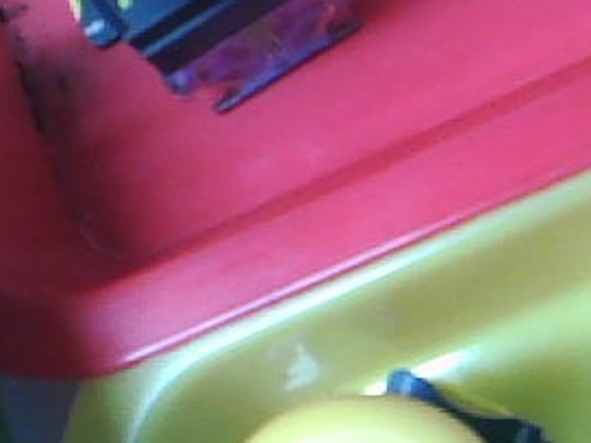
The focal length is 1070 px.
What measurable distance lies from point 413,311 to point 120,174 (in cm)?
6.9

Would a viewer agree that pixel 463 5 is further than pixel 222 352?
Yes

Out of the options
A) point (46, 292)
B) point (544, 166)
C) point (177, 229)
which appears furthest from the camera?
point (177, 229)

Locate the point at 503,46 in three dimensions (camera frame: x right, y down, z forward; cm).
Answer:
(3.8, -3.2, 19.9)

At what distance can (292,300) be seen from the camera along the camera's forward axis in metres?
0.172

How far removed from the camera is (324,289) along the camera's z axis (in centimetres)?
17.1

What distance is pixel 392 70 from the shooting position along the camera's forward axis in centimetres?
20.4

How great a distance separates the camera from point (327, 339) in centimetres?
18.0

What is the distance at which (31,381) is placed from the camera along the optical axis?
0.588 ft

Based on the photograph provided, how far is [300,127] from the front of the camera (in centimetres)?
20.7

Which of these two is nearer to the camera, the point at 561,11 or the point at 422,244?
the point at 422,244

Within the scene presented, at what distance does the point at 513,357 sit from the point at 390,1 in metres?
0.071

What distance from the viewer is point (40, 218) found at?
20.5 centimetres

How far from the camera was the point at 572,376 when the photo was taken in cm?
18.7

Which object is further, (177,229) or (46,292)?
(177,229)

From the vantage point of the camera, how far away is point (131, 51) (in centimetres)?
21.9

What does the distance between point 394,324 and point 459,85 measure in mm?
48

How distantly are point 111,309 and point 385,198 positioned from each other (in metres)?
0.049

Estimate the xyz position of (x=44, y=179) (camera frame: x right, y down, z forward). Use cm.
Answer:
(-4.8, -0.8, 21.3)

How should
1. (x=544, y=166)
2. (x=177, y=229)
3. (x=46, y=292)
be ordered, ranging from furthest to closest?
(x=177, y=229)
(x=46, y=292)
(x=544, y=166)

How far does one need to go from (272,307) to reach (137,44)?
0.156 feet

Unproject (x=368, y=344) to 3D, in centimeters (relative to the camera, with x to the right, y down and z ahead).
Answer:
(1.3, 2.1, 18.5)
